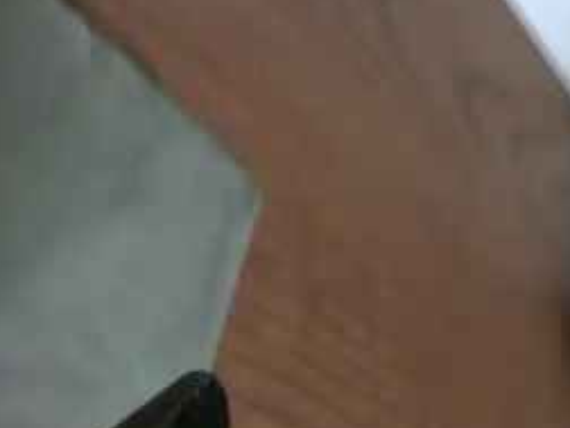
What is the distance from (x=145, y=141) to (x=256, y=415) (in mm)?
166

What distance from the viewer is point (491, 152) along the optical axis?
0.52m

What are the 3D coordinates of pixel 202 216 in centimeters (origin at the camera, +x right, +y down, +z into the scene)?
(-2.3, 0.0, 22.4)

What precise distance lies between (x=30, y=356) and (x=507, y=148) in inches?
17.21

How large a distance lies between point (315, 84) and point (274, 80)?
0.100ft

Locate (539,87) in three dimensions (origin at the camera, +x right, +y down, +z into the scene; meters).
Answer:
(0.215, -0.107, 0.592)

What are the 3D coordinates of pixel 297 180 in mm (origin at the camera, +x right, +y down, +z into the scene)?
(7, -16, 353)

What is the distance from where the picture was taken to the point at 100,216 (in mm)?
187

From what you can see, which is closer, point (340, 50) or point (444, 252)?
point (340, 50)

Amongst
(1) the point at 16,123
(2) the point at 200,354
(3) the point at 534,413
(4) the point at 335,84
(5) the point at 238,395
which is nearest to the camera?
(1) the point at 16,123

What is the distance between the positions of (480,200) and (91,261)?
0.37 metres

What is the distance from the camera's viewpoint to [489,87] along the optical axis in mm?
516

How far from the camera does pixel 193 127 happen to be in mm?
229

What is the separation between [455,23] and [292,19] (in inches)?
6.75

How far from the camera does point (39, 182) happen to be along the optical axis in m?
0.17

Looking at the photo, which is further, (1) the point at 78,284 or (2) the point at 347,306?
(2) the point at 347,306

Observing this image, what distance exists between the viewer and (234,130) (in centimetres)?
32.2

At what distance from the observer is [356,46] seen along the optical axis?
1.284 feet

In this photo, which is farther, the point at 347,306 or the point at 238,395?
the point at 347,306

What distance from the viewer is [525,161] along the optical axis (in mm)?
567

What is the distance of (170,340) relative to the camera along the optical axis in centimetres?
20.4

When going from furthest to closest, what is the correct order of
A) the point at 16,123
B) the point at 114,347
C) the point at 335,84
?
the point at 335,84
the point at 114,347
the point at 16,123

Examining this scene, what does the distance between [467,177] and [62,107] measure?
1.162ft
